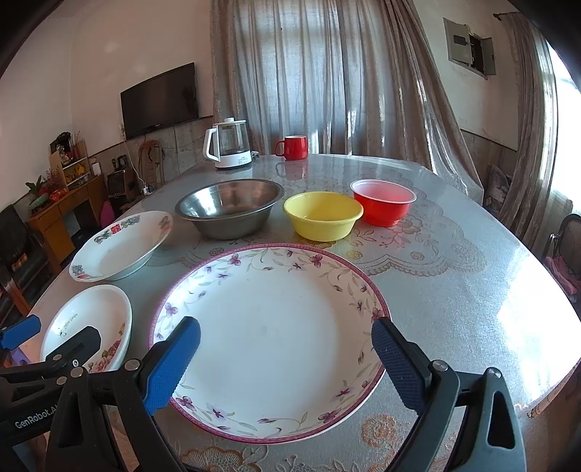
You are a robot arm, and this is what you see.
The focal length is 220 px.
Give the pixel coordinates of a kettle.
[229, 145]

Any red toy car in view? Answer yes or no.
No

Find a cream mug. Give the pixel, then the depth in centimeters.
Not in view

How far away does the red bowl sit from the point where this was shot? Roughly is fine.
30 centimeters

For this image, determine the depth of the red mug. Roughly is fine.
72 centimeters

